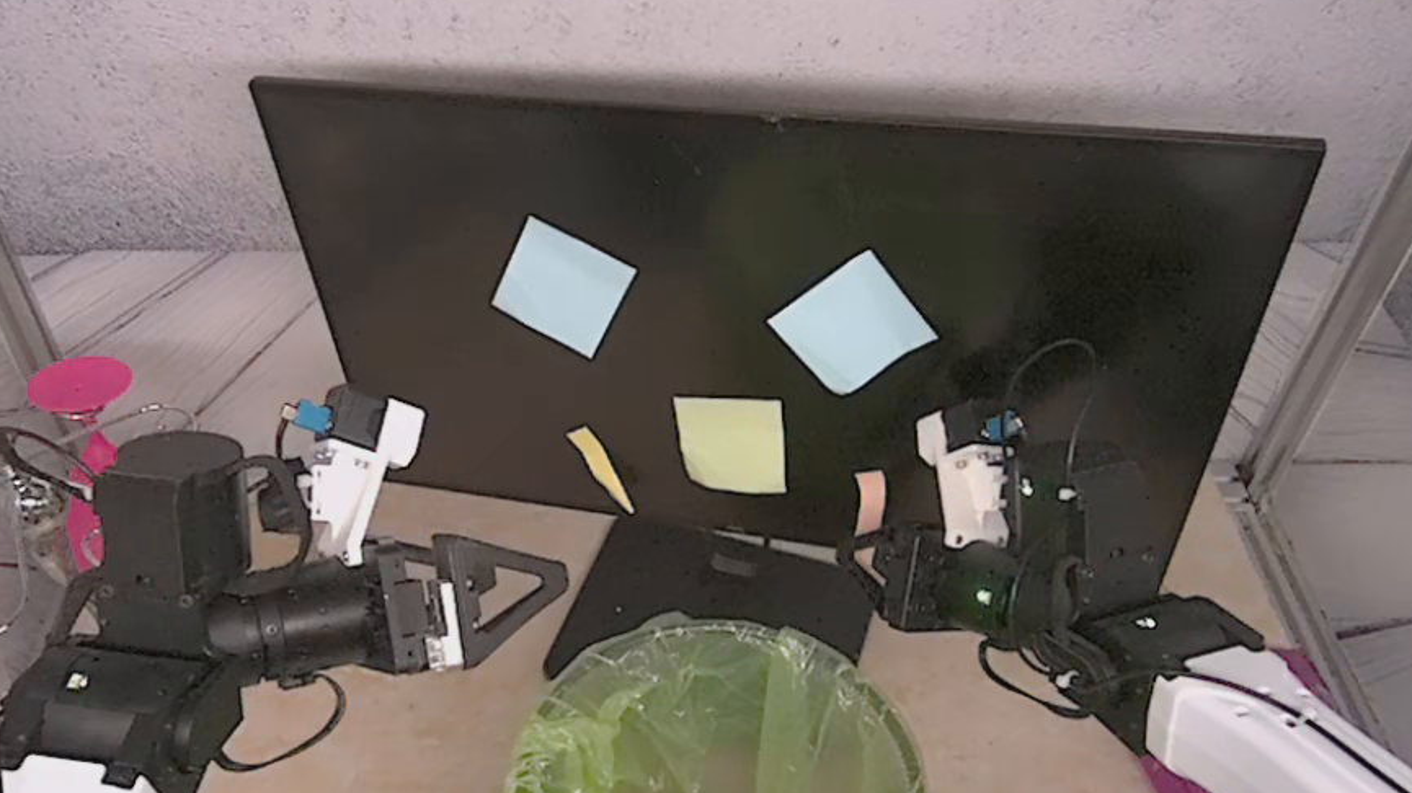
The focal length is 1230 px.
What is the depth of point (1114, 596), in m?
0.67
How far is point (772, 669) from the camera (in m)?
0.77
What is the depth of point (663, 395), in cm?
86.2
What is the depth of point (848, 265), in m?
0.74
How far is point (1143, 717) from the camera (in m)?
0.62
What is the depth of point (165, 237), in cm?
107.0
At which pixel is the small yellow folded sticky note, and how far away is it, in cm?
(590, 449), 92.1 cm
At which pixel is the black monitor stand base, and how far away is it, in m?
(652, 570), 1.141 m
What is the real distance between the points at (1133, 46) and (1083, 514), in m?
0.49
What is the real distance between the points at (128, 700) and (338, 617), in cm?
12.5
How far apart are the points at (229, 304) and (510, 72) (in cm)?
34.6
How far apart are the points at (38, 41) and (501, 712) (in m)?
0.64
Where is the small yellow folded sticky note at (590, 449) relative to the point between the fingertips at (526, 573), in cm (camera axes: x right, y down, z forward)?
3.1, -9.1, 23.3
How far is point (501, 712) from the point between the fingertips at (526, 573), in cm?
9.6
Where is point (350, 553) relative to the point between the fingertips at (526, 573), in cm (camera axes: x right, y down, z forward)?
-8.3, -1.0, -7.2
